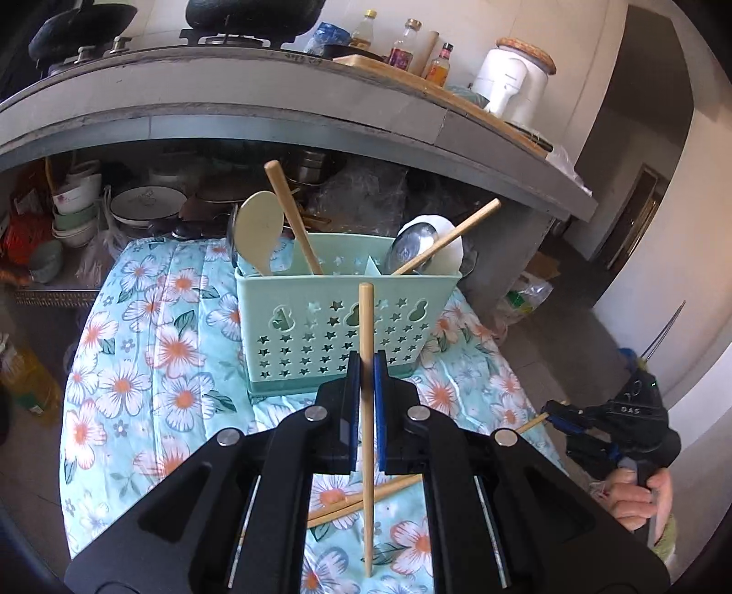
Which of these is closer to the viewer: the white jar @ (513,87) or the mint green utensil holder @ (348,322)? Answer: the mint green utensil holder
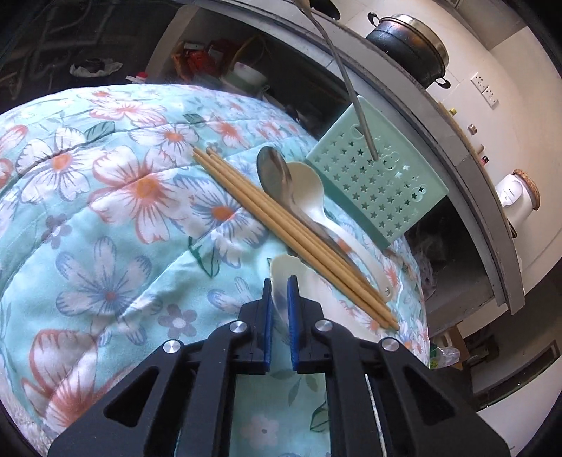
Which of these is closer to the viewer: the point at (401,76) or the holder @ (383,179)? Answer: the holder @ (383,179)
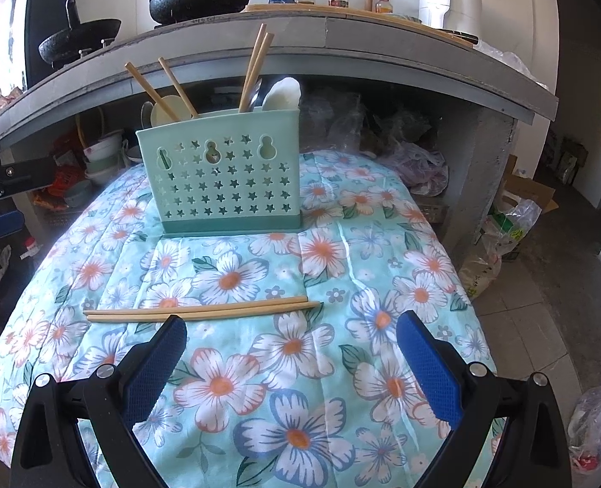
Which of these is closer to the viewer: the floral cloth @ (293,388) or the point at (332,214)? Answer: the floral cloth @ (293,388)
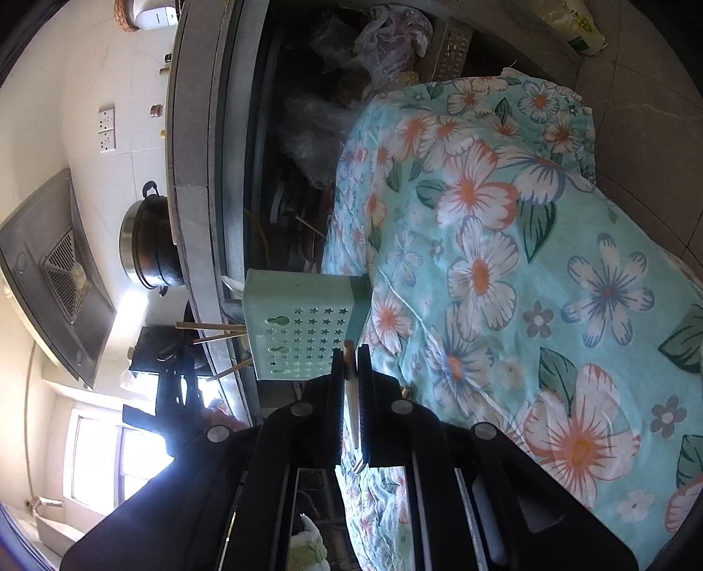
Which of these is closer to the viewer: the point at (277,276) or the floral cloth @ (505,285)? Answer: the floral cloth @ (505,285)
